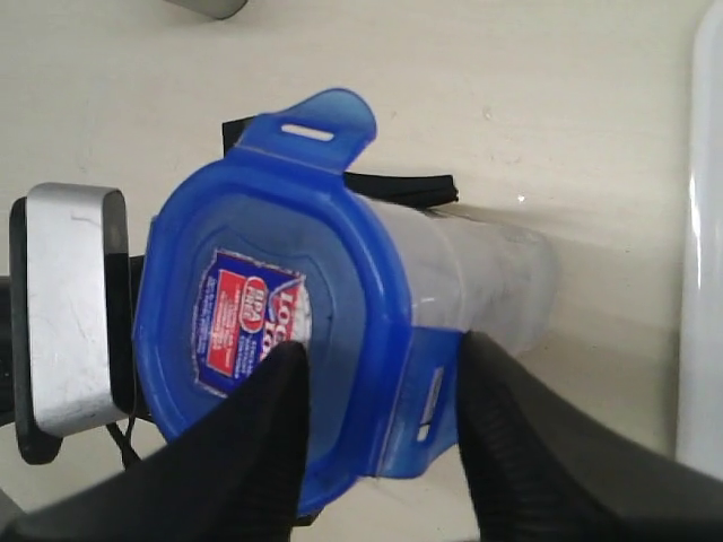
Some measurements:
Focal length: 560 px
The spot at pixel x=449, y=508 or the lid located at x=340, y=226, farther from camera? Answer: The spot at pixel x=449, y=508 lies farther out.
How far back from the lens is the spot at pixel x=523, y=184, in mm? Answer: Depth: 284 millimetres.
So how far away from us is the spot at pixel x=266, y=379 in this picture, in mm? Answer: The depth is 95 millimetres.
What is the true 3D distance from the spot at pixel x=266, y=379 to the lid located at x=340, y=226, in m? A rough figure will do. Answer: Roughly 0.04 metres in a straight line.
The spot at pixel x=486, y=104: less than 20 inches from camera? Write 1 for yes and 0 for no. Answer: 1
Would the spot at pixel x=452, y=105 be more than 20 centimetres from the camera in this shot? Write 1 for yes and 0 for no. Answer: 1
